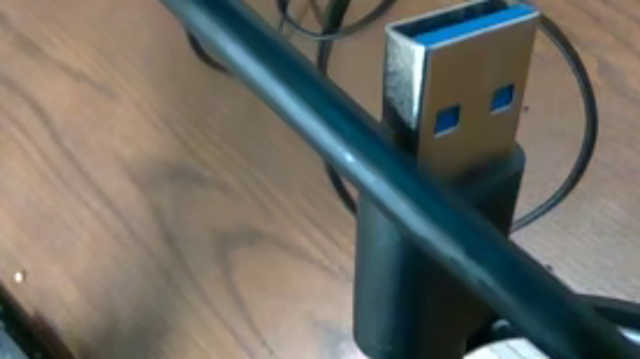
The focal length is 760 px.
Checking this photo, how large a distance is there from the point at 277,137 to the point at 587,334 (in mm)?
459

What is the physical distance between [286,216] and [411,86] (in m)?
0.438

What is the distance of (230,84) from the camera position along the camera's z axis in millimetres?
558

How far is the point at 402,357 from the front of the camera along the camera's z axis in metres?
0.089

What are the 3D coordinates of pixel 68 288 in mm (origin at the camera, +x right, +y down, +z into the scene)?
(-204, 90, 624)

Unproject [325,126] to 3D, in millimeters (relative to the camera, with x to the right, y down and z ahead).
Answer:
(1, -5, 78)

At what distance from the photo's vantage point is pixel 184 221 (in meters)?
0.565

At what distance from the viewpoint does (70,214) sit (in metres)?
0.633

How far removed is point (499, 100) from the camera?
3.34 inches

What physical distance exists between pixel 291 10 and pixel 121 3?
172 millimetres

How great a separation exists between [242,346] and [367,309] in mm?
446

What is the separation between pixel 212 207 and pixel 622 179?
0.286m

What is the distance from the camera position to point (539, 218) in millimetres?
420

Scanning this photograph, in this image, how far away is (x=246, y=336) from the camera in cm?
52.1

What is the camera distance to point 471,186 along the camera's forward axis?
8.9 cm

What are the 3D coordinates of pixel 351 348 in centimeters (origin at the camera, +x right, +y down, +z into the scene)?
(2.1, 10.8, 47.5)

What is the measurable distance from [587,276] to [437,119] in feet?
1.151

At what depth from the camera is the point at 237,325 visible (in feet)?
1.725
